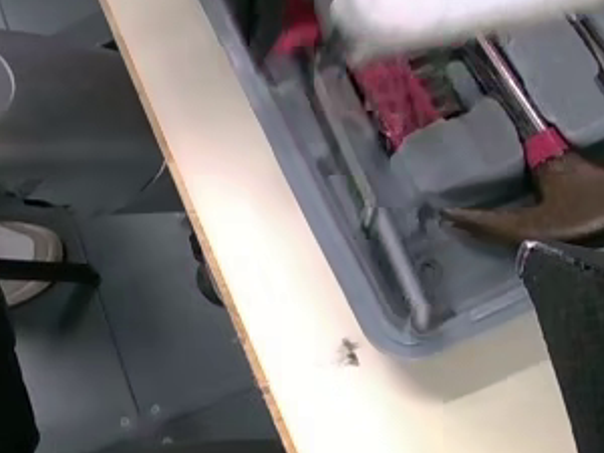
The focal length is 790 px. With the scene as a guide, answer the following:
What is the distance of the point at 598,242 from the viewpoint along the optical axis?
24.2 centimetres

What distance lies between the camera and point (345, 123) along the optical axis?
0.265 metres

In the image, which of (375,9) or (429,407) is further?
(429,407)

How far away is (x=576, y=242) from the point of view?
24.3 centimetres

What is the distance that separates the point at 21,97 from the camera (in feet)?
1.271

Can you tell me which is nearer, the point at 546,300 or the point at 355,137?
the point at 546,300

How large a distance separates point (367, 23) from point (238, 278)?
0.509 ft

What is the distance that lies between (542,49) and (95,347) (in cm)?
87.2

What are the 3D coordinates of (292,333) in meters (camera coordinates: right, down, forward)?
(-0.004, 0.035, 0.265)

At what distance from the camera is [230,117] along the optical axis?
0.284 metres

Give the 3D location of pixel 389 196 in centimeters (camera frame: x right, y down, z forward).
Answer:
(2.7, -1.0, 26.0)

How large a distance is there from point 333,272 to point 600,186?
0.082 meters

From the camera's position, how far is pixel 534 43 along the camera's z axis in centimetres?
25.9

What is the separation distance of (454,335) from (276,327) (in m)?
0.058

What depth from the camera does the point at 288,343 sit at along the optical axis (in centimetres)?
26.5

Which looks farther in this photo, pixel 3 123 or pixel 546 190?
pixel 3 123

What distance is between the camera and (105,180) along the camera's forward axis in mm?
444

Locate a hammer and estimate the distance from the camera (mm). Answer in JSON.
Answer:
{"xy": [588, 178], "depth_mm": 245}
